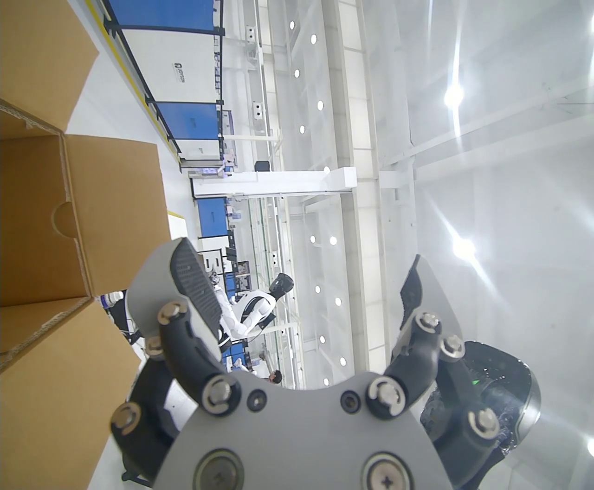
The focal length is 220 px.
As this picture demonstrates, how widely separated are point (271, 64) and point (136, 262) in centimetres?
737.7

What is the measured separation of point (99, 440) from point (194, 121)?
4525mm

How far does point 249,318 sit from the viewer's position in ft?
5.918

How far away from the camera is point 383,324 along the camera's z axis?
16.836 feet

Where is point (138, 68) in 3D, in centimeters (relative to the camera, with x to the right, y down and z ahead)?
(-203.3, -217.1, 255.4)

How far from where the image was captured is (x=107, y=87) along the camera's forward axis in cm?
203.0

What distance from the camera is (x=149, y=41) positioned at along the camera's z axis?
7.218ft

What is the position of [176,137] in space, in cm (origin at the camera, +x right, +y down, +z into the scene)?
(-242.6, -204.7, 411.8)

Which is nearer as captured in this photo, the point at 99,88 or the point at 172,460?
the point at 172,460

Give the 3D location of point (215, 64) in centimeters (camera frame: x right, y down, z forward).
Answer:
(-109.1, -223.6, 263.3)

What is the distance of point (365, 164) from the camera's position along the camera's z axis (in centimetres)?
476.2

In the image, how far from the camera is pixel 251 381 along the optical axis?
0.206ft

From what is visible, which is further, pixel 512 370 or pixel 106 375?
pixel 512 370

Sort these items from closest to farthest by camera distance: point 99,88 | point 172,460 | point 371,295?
point 172,460 < point 99,88 < point 371,295

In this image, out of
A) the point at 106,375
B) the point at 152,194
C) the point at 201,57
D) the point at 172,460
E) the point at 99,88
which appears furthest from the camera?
the point at 201,57

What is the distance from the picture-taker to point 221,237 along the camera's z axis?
624.7 cm

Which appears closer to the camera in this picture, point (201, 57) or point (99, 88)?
point (99, 88)

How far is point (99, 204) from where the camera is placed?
0.299m

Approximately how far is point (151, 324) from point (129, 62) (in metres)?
3.826

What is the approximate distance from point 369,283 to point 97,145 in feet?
16.875

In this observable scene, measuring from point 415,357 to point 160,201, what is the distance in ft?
1.326

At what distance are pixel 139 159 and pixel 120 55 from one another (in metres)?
3.276

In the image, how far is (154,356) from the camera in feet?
0.254
